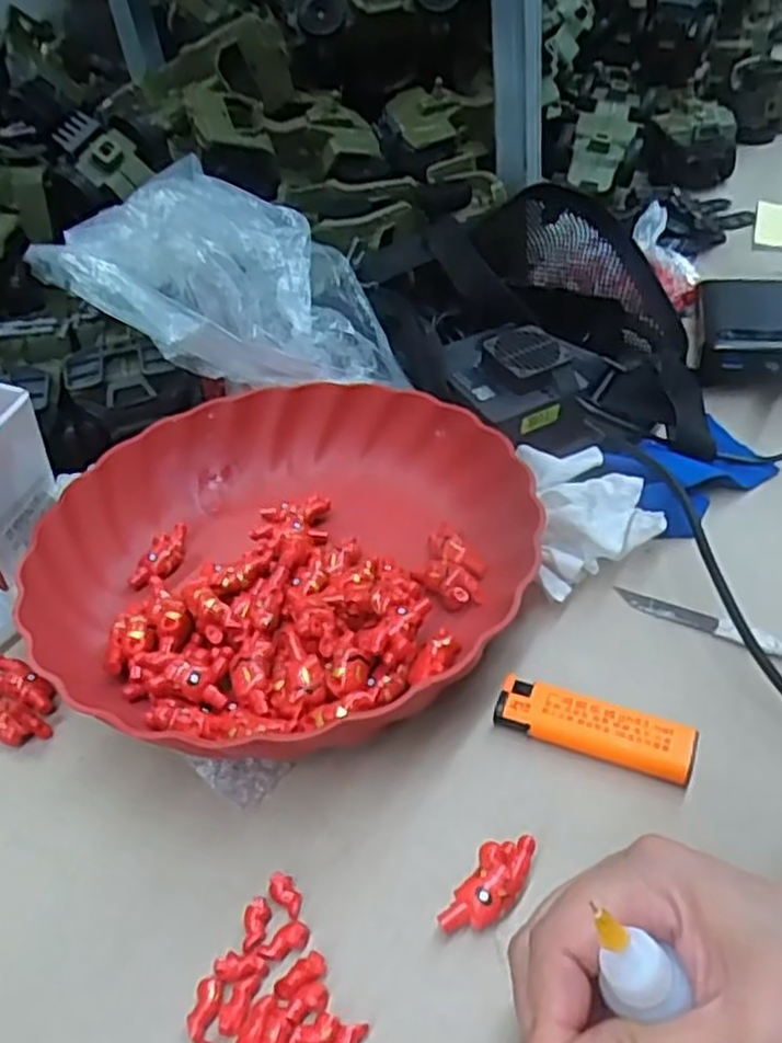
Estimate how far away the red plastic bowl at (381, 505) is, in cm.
40.4
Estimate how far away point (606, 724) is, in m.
0.33
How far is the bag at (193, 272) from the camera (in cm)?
49.6
